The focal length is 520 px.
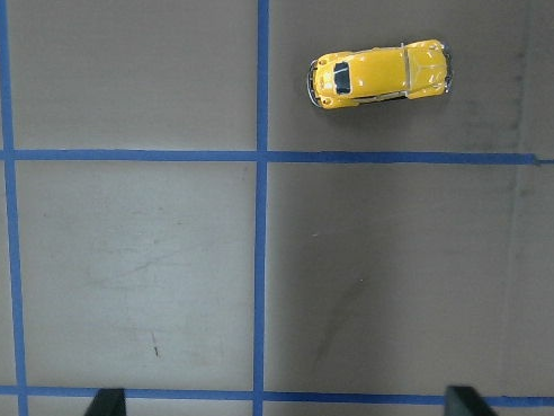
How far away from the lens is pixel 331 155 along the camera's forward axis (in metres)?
0.488

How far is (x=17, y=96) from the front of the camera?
47.4cm

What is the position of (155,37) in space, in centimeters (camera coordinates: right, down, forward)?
(-11.0, -15.5, 46.8)

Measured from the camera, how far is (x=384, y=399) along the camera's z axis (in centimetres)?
52.7

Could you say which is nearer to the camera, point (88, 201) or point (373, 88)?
point (373, 88)

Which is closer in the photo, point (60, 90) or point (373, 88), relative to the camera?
point (373, 88)

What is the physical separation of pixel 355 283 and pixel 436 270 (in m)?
0.078

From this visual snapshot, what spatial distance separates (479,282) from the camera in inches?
20.04

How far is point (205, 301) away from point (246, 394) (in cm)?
10.4

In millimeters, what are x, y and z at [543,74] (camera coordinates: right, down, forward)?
(240, -120, 481)

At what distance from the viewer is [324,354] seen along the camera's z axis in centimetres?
51.8

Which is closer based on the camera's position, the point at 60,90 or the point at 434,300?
the point at 60,90

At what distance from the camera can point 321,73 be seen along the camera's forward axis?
17.57 inches

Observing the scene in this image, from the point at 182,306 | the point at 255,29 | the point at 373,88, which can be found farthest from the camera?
the point at 182,306

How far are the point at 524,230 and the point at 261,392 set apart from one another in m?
0.298

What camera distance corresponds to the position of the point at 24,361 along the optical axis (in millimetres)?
514

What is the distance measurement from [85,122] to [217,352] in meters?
0.257

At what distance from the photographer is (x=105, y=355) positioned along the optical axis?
0.514 metres

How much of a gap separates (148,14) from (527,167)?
14.75 inches

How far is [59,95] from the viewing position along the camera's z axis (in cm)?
47.4

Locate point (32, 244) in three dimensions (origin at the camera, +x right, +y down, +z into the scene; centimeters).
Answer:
(-23.8, 3.5, 49.6)

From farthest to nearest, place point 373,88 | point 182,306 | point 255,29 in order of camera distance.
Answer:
1. point 182,306
2. point 255,29
3. point 373,88
